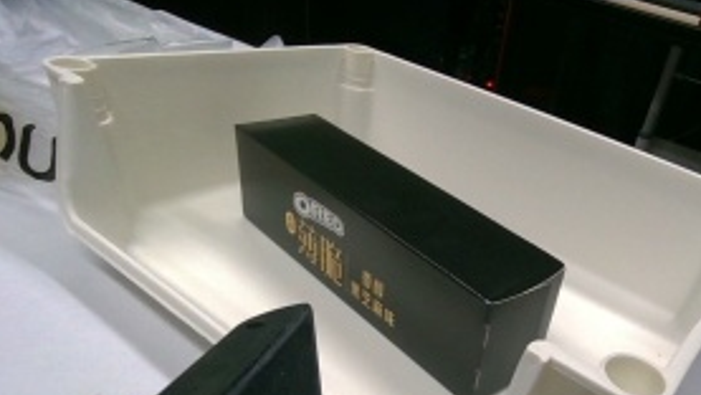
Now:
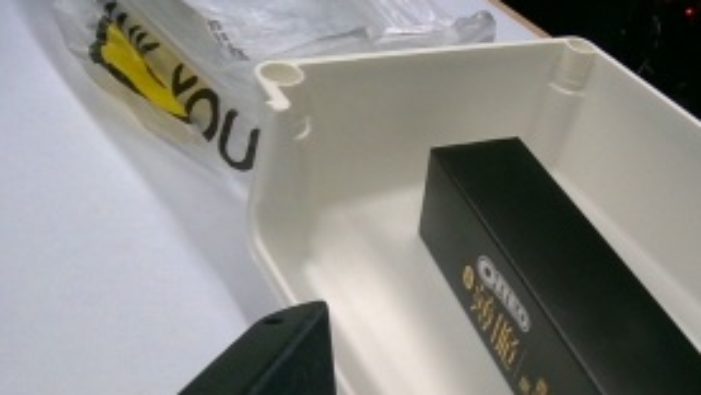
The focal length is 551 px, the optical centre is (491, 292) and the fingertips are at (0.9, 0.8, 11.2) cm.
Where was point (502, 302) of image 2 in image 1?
[319, 223]
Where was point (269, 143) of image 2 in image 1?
[70, 118]
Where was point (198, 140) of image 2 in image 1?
out of view
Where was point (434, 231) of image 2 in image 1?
[254, 200]
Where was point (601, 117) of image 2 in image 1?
[394, 103]
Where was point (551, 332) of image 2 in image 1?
[362, 221]
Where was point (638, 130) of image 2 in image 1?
[424, 104]
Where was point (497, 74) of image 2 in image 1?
[289, 74]
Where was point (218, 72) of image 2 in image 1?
[6, 81]
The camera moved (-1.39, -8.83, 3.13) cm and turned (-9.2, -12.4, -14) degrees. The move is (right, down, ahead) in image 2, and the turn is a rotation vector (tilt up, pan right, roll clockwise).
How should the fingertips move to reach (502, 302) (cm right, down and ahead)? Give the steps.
Same point in image 1: (319, 223)
Lens distortion: small
Corrected for the turn = (319, 223) rotated by (9.2, 12.4, 14) degrees = (471, 110)
Shift in y = 110 - 302 = -192 px
Pixels from centre = 110 - 292 = -182 px
Depth = (focal length × move down - pixels from centre × move ahead) / shift = (551 × (-8.83) - (-182) × 3.13) / (-192) = (-4865.33 - (-569.66)) / (-192) = -4295.67 / (-192) = 22.4 cm
Right of the camera = (x - centre x) × depth / focal length = (502 - 491) × 22.4 / 551 = 0.4 cm
Down from the camera = (y - centre y) × depth / focal length = (302 - 292) × 22.4 / 551 = 0.4 cm
From the fingertips = (right, down, depth) - fingertips = (0.4, 0.4, 22.4) - (0.9, 0.8, 11.2) = (-0.5, -0.4, 11.2) cm
Between the fingers? no
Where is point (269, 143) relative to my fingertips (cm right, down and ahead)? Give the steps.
Same point in image 1: (70, 118)
Lens distortion: small
Corrected for the turn = (70, 118) rotated by (9.2, 12.4, 14) degrees = (270, -37)
Shift in y = -37 - 143 = -180 px
Pixels from centre = -37 - 292 = -329 px
Depth = (focal length × move down - pixels from centre × move ahead) / shift = (551 × (-8.83) - (-329) × 3.13) / (-180) = (-4865.33 - (-1029.77)) / (-180) = -3835.56 / (-180) = 21.3 cm
Right of the camera = (x - centre x) × depth / focal length = (269 - 491) × 21.3 / 551 = -8.6 cm
Down from the camera = (y - centre y) × depth / focal length = (143 - 292) × 21.3 / 551 = -5.8 cm
From the fingertips = (right, down, depth) - fingertips = (-8.6, -5.8, 21.3) - (0.9, 0.8, 11.2) = (-9.5, -6.6, 10.1) cm
Between the fingers? no
